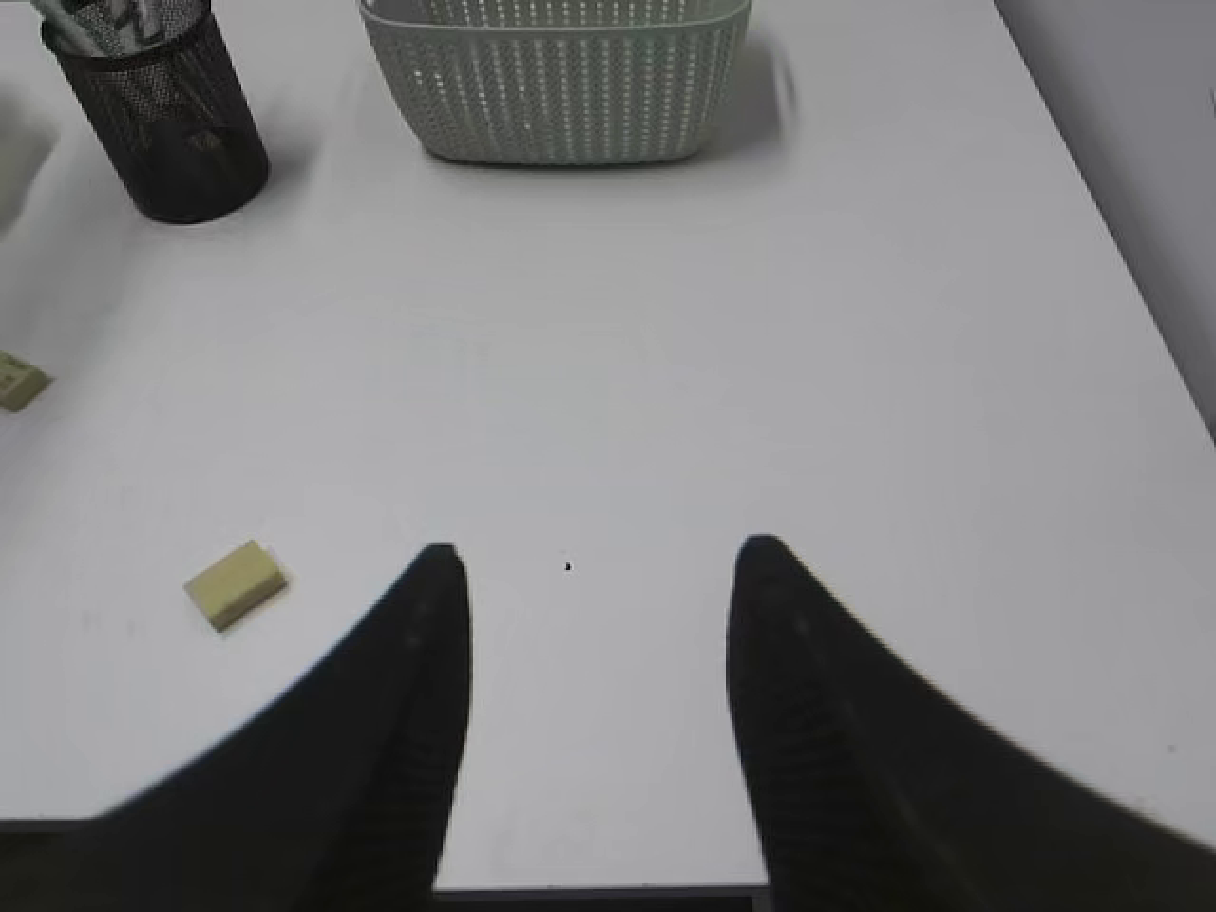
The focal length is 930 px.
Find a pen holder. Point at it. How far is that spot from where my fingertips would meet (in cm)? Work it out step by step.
Where the fingertips would meet: at (602, 617), depth ~ 12.1 cm
Pen holder: at (162, 113), depth ~ 44.3 cm
Ahead = object depth - fingertip depth = 44.3 - 12.1 = 32.2 cm
Right of the fingertips ~ -21.0 cm
Down from the fingertips ~ -17.1 cm
Straight-line distance = sqrt(ahead**2 + right**2 + down**2) = sqrt(32.2**2 + (-21.0)**2 + (-17.1)**2) = 42.1 cm
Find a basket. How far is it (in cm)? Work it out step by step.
Position in the image: (550, 78)
Opposite edges: (388, 83), (726, 83)
Size in the image = 726 - 388 = 338 px
True size ~ 16.9 cm
Depth = focal length * true size / size in the image = 930 * 16.9 / 338 = 46.5 cm
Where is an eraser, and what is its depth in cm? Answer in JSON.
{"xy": [236, 584], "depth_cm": 34.7}
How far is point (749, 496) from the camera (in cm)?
37.2
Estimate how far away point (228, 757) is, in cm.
7.3
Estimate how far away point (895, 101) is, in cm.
52.6
